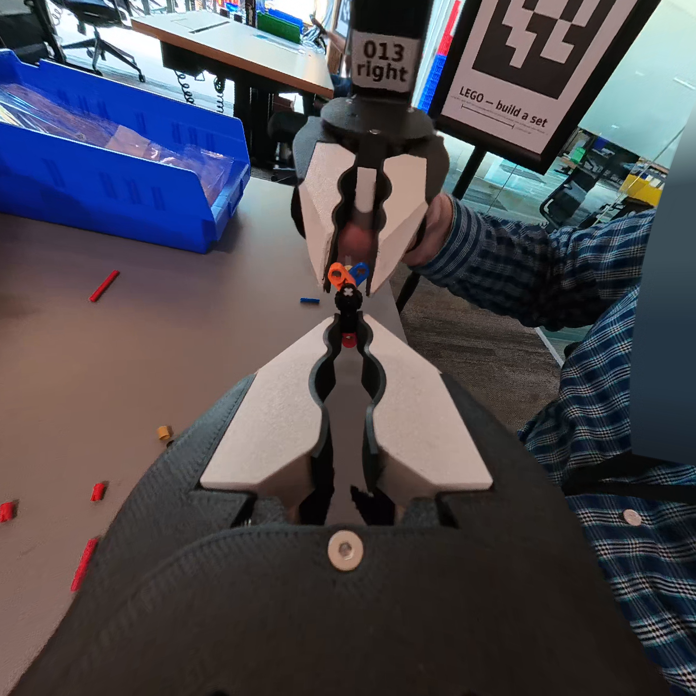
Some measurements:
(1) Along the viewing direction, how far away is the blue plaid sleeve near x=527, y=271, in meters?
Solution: 0.340 meters.
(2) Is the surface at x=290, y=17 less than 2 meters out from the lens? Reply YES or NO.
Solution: NO.
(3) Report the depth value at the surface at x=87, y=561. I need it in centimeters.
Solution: 16.5 centimeters.
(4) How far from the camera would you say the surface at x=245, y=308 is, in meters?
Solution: 0.329 meters.
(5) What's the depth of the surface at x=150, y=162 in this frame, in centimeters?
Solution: 27.9 centimeters.
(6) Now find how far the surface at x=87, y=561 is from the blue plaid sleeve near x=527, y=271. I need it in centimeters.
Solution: 44.9 centimeters.
